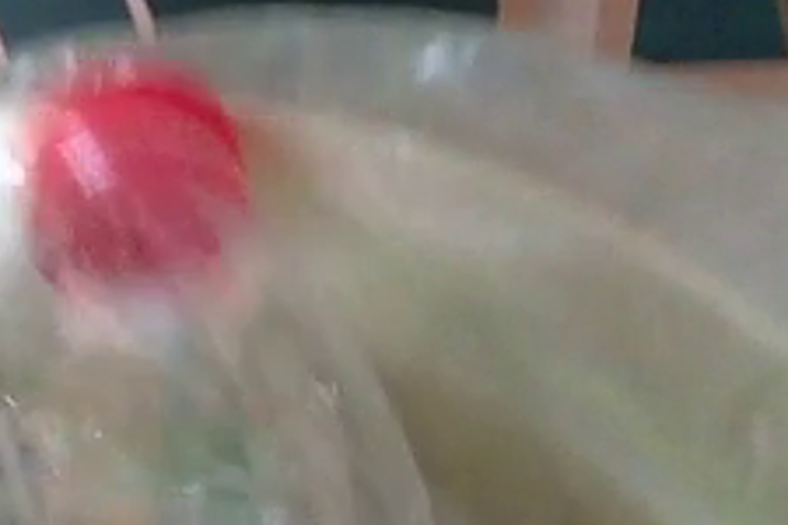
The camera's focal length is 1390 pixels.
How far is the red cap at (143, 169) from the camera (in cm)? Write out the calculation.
Real size ≈ 3.2 cm
Opposite edges: (29, 169), (243, 169)
Size in the image = 243 − 29 = 214 px
Depth = focal length × real size / size in the image = 1390 × 3.2 / 214 = 20.8 cm
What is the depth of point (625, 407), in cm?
19.4
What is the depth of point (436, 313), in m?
0.205
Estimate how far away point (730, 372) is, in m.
0.178
